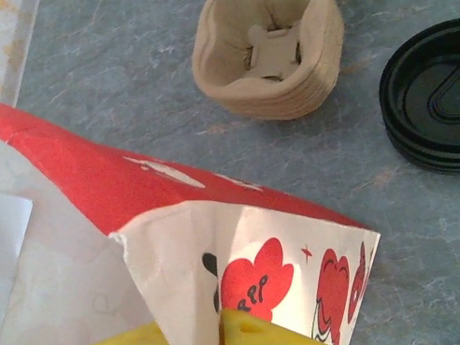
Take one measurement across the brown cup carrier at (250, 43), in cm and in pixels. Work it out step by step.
Physical size ≈ 11.3 cm
Endpoints: (195, 43), (341, 43)
Size in pixels = 341 − 195 = 146 px
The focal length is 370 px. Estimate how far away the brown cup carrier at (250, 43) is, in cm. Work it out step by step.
Distance from the camera = focal length × physical size / size in pixels = 370 × 11.3 / 146 = 28.6 cm
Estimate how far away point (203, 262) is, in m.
0.078
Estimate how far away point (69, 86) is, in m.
0.511
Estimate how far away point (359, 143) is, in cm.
30.2
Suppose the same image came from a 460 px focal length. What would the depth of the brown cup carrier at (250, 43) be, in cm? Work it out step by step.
Distance from the camera = focal length × physical size / size in pixels = 460 × 11.3 / 146 = 35.6 cm
